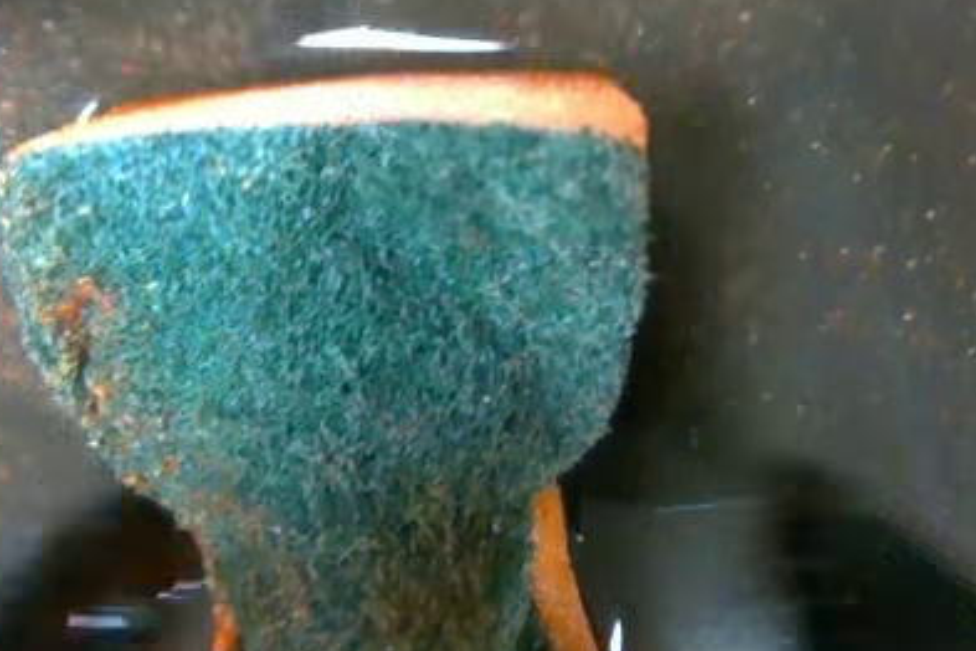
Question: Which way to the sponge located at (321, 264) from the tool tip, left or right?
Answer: left

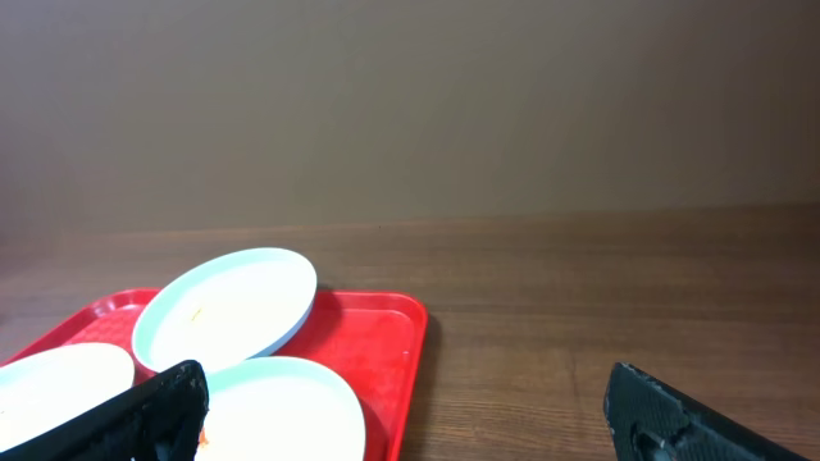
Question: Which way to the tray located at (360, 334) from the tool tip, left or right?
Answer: left

